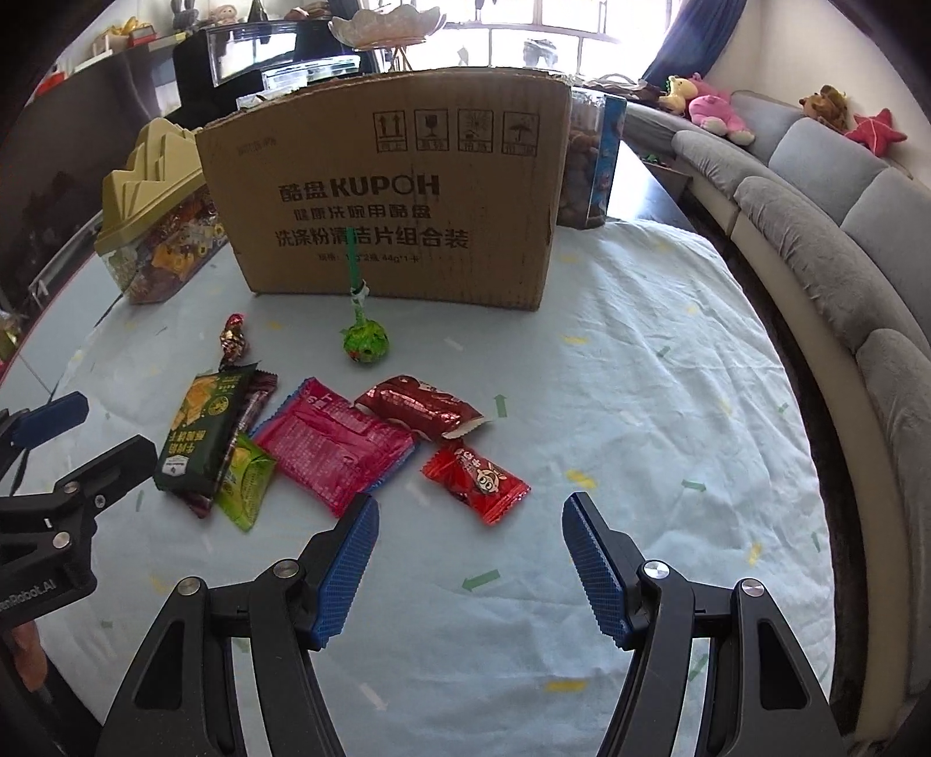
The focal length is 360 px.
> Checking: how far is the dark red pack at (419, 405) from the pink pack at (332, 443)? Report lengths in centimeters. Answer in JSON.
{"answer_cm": 4.5}
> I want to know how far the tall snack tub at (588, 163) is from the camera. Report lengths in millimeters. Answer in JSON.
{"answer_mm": 255}
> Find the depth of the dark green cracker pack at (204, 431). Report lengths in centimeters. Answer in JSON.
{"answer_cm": 15.2}
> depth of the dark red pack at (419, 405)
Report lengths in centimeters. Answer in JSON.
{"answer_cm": 16.4}
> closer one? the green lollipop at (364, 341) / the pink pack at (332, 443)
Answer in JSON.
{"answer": "pink pack"}
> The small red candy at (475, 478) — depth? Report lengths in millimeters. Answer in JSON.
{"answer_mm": 149}
